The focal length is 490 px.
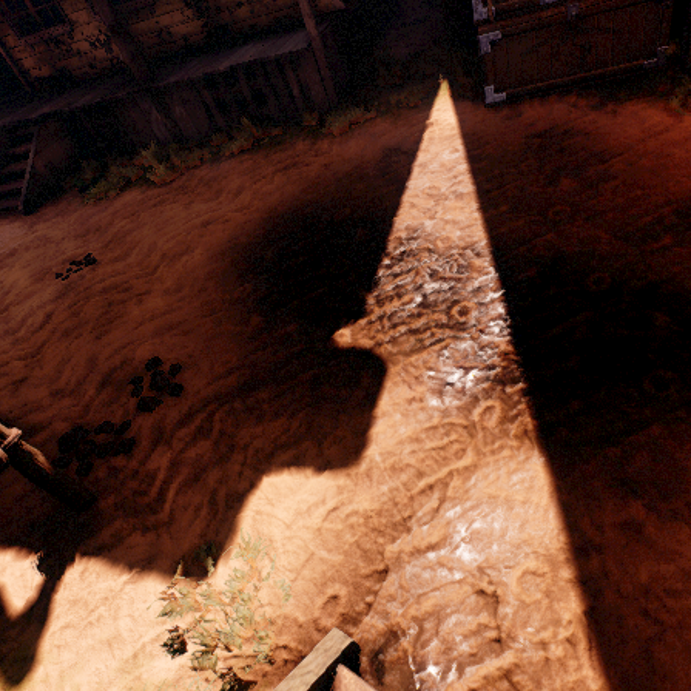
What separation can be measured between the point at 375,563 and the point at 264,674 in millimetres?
716

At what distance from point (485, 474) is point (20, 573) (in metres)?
2.96

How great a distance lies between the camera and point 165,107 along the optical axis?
8.29 meters

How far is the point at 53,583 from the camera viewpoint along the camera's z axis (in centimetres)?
313

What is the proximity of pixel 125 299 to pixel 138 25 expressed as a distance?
6884 mm

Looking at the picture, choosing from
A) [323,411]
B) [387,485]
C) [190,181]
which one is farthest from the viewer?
[190,181]

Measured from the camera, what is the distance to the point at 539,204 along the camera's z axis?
4383 mm

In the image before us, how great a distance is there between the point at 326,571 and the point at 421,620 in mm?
566

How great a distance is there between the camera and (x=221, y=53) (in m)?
8.30

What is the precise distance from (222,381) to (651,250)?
11.2 feet

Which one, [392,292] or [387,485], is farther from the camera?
[392,292]

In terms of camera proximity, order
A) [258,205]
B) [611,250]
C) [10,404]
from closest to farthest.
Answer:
[611,250]
[10,404]
[258,205]

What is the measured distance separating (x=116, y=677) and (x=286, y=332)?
249 centimetres

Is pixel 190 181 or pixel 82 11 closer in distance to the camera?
pixel 190 181

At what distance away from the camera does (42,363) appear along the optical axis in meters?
5.01

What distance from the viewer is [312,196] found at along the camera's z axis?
5.84 meters

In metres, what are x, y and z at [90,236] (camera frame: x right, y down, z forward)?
(-3.47, -1.49, 6.96)

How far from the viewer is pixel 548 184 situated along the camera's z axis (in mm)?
4564

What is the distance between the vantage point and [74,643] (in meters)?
2.81

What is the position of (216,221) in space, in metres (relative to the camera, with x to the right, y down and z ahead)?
(-1.55, -1.52, 6.12)

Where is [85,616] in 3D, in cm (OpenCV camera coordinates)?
(-146, 153, 290)

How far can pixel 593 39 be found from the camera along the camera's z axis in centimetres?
543
